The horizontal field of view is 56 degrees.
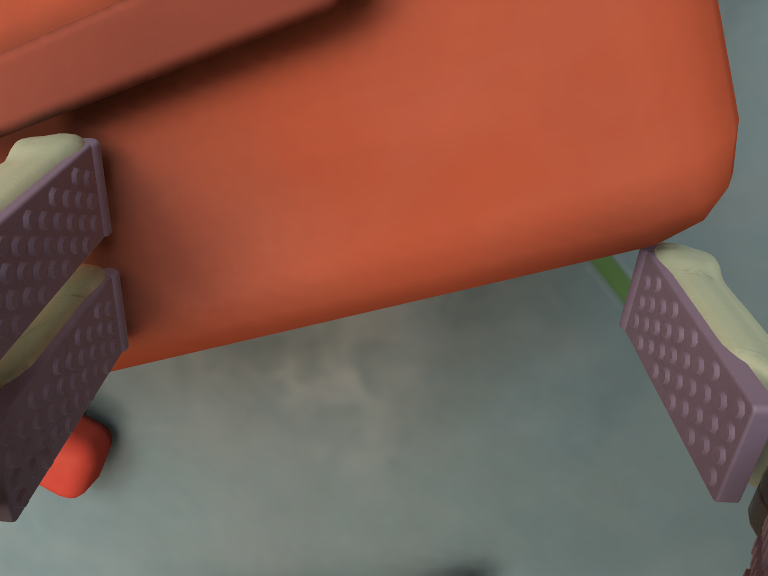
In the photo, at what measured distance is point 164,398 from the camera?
1.062 ft

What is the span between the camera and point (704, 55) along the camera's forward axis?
11.1 cm

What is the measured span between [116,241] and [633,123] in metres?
0.10

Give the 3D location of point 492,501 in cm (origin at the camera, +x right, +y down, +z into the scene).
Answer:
(4.6, 9.0, 30.7)

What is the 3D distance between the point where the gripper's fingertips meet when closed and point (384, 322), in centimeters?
15.1

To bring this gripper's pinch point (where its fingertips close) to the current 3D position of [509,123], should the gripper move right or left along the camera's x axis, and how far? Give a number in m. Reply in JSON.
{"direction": "right", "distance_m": 0.022}

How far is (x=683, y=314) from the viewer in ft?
0.39

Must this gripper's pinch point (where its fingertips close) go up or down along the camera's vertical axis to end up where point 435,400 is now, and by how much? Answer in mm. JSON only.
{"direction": "down", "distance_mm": 45}

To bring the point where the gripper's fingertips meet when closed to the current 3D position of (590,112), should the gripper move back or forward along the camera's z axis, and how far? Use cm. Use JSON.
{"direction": "back", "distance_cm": 2.1}

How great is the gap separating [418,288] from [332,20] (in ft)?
0.16

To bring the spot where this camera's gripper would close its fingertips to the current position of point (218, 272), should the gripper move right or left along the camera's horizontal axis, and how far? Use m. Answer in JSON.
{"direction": "left", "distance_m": 0.029}

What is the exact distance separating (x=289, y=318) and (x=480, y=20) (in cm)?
6.7

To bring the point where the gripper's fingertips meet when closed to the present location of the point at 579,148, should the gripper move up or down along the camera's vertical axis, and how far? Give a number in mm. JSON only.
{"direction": "up", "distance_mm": 22}

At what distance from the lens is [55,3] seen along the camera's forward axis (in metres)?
0.12

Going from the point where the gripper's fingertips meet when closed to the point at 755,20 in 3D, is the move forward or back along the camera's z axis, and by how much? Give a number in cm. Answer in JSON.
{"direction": "forward", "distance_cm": 8.2}

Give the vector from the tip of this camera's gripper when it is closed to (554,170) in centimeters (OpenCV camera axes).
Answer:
(2.9, -1.9, -1.6)

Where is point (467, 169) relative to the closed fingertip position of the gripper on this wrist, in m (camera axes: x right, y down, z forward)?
(0.016, -0.020, -0.013)

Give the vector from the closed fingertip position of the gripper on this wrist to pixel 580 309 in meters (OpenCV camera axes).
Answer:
(0.073, 0.008, 0.131)

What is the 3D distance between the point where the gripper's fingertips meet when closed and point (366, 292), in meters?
0.003

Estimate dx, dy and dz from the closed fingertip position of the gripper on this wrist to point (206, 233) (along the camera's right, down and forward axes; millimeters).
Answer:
(-31, -10, 2)
